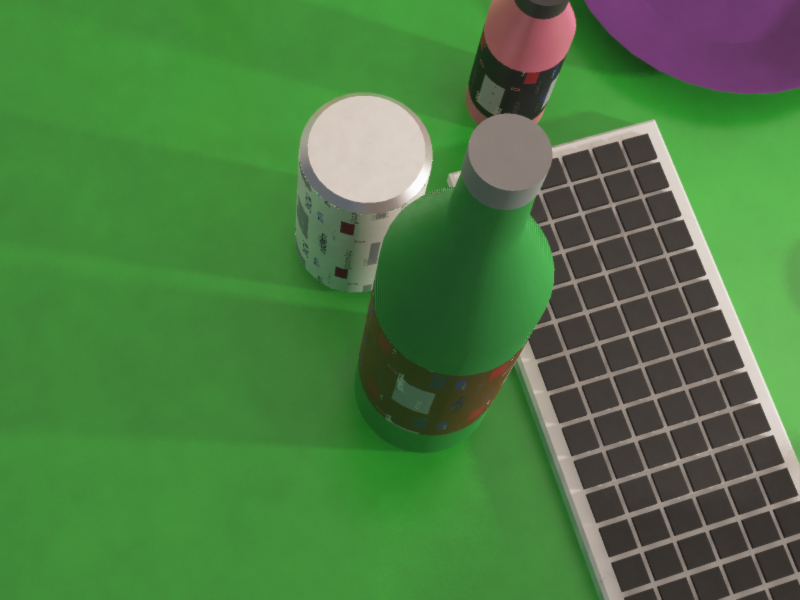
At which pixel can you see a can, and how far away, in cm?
(356,184), 67.7 cm

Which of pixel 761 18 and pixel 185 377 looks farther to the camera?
pixel 761 18

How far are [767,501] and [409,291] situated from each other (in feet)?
0.941

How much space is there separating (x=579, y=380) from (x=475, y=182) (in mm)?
296

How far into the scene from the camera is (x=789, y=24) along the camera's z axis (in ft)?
2.848

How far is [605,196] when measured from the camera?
2.635 ft

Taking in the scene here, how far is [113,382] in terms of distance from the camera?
759 millimetres

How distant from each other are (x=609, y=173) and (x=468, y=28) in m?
0.129

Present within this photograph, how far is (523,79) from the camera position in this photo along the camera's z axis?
0.763m

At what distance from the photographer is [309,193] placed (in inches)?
27.15

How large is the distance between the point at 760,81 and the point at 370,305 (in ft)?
1.071

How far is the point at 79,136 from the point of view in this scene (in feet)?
2.642

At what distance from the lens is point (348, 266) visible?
0.746 metres

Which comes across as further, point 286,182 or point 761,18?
point 761,18

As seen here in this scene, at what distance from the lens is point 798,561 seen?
0.742m

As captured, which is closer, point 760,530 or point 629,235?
point 760,530

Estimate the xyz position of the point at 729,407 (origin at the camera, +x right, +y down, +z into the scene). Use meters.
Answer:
(0.182, 0.059, 0.770)

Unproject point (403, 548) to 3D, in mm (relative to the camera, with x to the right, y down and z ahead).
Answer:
(2, 132, 743)
